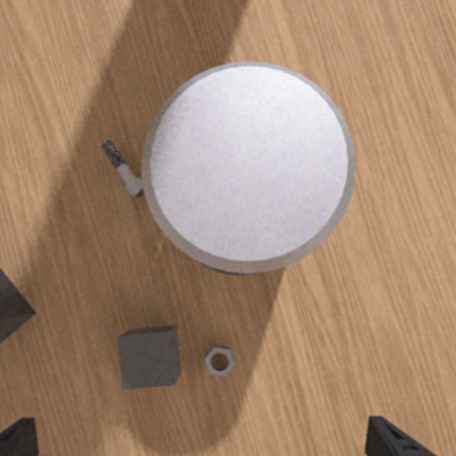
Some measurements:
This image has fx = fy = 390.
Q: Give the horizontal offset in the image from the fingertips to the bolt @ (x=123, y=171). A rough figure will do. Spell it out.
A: left by five centimetres
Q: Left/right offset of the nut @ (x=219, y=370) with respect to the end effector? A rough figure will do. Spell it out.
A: right by one centimetre
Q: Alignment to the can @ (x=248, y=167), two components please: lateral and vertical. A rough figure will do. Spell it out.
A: right by two centimetres; up by seven centimetres
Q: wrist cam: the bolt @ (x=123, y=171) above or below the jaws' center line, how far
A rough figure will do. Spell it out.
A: up by seven centimetres
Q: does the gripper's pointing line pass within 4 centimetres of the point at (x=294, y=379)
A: nope
